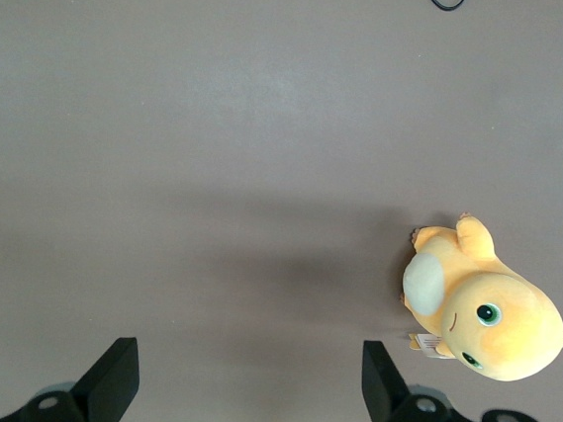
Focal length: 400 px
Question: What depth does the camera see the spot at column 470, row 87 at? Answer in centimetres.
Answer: Around 53.8 centimetres.

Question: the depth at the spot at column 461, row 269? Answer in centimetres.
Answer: Around 47.0 centimetres.

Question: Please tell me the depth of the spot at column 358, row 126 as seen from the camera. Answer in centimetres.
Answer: Around 54.7 centimetres.

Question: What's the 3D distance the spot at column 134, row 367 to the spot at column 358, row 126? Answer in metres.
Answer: Around 0.471 metres.

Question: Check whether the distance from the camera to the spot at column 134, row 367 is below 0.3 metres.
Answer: Yes.

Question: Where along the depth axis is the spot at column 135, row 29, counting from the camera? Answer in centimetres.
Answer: Around 52.5 centimetres.

